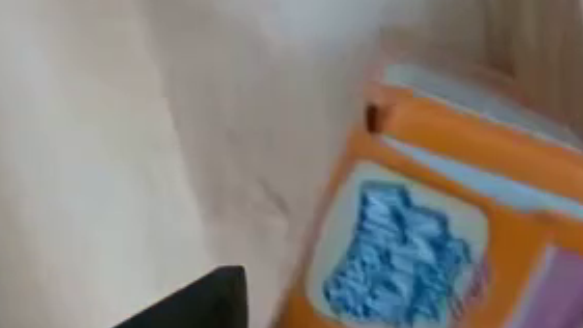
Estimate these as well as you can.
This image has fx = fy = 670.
**Is point 212,46 nearer the camera than point 424,277, or is it the reverse?**
point 424,277

**What is the depth value of point 538,86?**
198 millimetres

**Is the camera more than 300 millimetres away from point 266,302?**
no

**I'm wondering how far point 287,177 is from point 65,7.**
92 millimetres

**What's the camera's distance to point 287,177?**
224 millimetres

**Give an estimate of the distance between point 266,302 and point 538,86.**
116 millimetres

**Give me the direct distance from point 424,277 to point 212,46.**
148 millimetres

